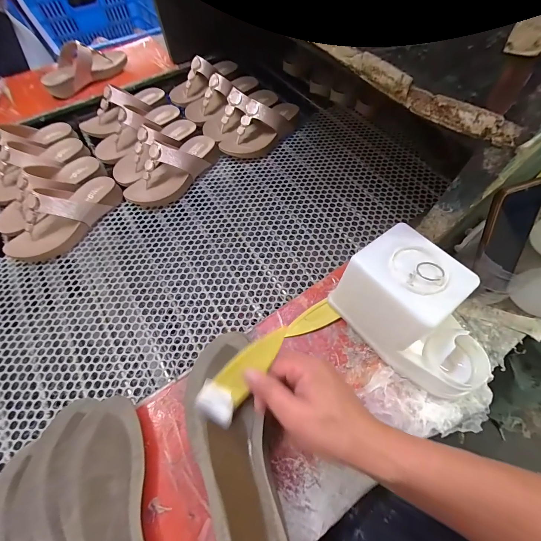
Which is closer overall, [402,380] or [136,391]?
[402,380]

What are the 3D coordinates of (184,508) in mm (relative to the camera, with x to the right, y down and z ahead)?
(-97, 269, 298)

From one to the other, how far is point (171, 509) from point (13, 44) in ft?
4.324

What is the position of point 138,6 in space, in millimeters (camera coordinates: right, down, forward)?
(-611, -1220, 1217)

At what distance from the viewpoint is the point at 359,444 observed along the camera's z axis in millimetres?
215

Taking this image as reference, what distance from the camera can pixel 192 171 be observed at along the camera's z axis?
1.907 ft

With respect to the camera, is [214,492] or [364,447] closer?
[364,447]

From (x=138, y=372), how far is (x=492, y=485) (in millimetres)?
441

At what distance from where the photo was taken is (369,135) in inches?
26.44

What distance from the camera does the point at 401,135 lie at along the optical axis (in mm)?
664

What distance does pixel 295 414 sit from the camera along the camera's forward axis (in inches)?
9.32

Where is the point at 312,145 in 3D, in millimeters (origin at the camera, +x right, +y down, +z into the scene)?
(105, -313, 658)

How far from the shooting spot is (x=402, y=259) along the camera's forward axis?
1.012 ft

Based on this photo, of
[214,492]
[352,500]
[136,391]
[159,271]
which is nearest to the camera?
[214,492]

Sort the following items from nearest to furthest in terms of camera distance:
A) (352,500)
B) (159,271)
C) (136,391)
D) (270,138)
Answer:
(352,500)
(136,391)
(159,271)
(270,138)

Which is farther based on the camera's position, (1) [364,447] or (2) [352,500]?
(2) [352,500]

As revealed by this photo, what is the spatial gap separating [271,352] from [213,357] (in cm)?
8.9

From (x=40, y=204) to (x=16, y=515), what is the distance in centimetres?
46.0

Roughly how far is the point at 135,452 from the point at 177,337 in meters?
0.165

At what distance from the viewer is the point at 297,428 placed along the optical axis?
23.1 centimetres

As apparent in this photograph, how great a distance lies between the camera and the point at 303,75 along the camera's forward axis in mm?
790

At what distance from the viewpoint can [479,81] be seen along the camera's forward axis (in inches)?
8.61

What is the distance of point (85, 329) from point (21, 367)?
10.2 centimetres
